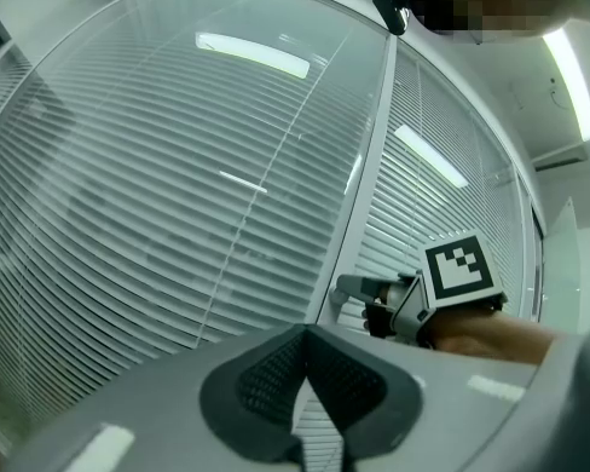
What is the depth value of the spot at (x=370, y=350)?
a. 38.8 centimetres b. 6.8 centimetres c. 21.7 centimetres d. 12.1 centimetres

b. 6.8 centimetres

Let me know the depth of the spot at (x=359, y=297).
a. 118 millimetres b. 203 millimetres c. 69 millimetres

b. 203 millimetres

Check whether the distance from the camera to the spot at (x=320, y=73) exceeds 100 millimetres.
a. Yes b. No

a. Yes

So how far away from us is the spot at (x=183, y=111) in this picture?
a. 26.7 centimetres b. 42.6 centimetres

a. 26.7 centimetres

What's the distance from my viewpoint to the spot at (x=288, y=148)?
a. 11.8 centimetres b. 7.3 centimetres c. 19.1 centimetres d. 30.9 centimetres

d. 30.9 centimetres

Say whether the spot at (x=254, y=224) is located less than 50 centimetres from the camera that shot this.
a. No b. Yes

b. Yes

